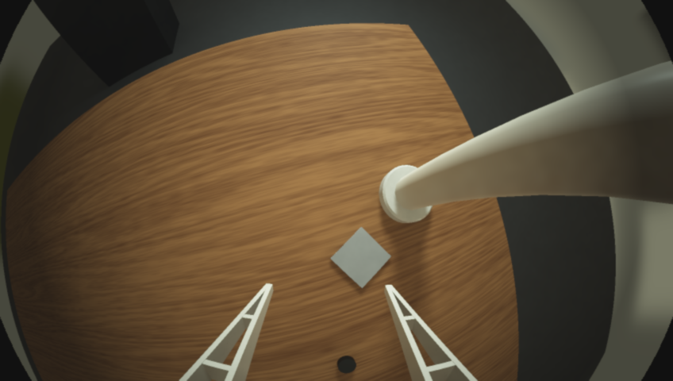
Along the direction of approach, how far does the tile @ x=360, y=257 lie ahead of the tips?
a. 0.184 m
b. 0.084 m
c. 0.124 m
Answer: a.
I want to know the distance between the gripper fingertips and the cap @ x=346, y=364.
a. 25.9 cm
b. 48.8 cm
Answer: a.
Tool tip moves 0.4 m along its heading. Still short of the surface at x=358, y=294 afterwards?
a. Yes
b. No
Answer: b.
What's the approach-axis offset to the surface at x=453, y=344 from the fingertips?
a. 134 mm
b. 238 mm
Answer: a.
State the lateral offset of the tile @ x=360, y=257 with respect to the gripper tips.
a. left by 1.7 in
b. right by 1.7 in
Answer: b.
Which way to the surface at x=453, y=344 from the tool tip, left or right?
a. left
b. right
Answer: b.
